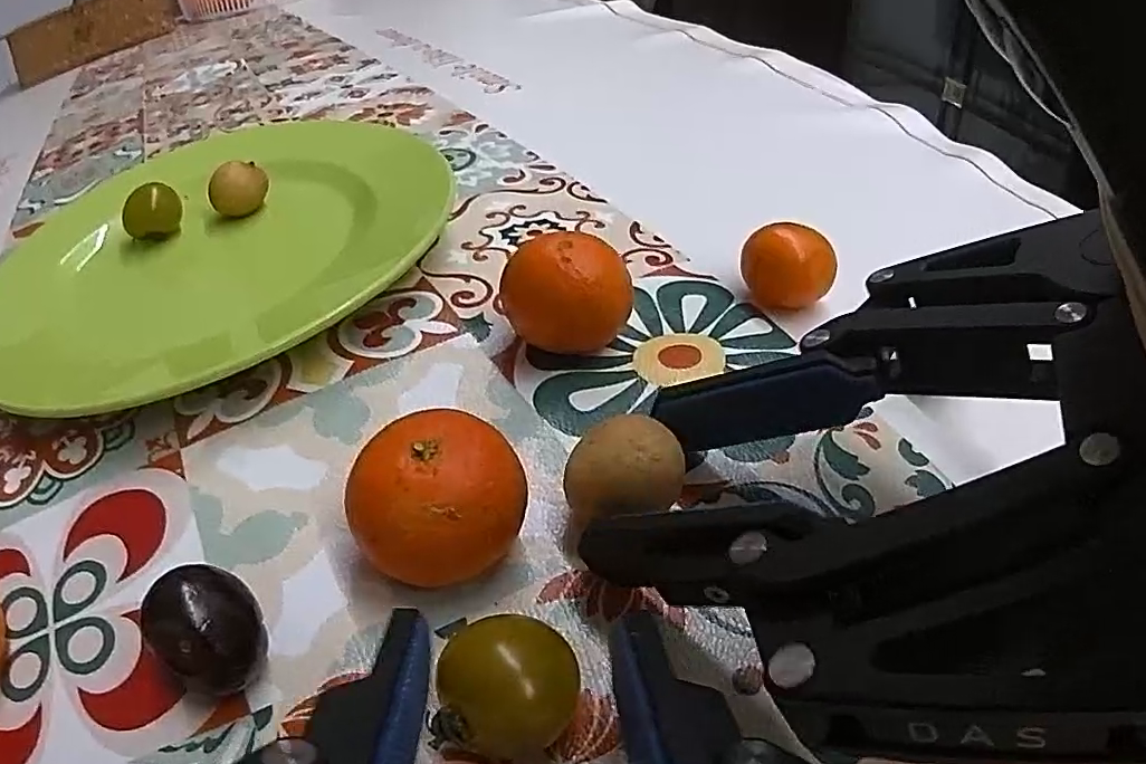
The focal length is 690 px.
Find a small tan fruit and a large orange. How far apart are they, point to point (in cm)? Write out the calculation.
Small tan fruit: pixel (629, 464), depth ≈ 15.1 cm
Large orange: pixel (437, 488), depth ≈ 13.8 cm
Offset in the image plane ≈ 4.1 cm
Depth offset = 15.1 − 13.8 = 1.3 cm
Distance = √(offset in the image plane² + depth offset²) = √(4.1² + 1.3²) = 4.3 cm
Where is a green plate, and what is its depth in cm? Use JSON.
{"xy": [89, 322], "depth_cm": 23.3}
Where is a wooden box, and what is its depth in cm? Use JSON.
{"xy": [139, 10], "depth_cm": 71.7}
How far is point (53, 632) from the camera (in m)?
0.147
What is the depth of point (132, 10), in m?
0.711
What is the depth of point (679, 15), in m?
1.787
